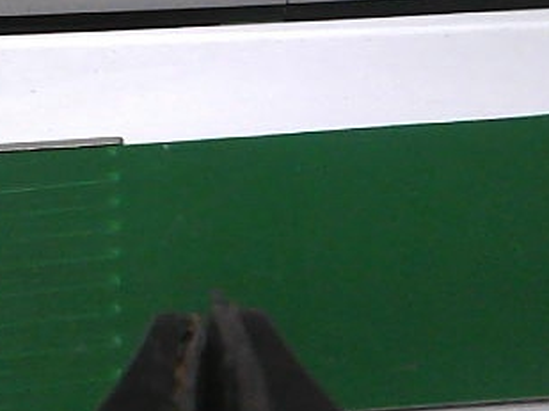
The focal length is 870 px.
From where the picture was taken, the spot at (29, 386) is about 0.322 m away.
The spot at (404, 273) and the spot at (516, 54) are 0.267 m apart.
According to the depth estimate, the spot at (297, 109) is 0.536 m from the camera.
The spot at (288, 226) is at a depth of 0.381 m.
